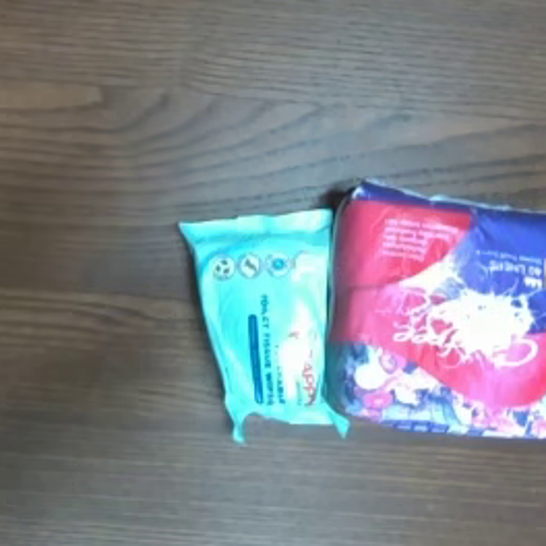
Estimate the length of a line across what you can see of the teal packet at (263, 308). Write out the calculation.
Actual size ≈ 11.5 cm
Opposite edges: (256, 216), (272, 418)
Size in the image = √((272 - 256)² + (418 - 216)²) = 203 px
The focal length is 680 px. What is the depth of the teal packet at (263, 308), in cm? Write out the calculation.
Distance = focal length × actual size / size in the image = 680 × 11.5 / 203 = 38.5 cm
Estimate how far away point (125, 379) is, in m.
0.40
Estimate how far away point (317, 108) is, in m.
0.41
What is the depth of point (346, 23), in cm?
40.8
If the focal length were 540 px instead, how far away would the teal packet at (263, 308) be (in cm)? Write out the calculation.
Distance = focal length × actual size / size in the image = 540 × 11.5 / 203 = 30.6 cm
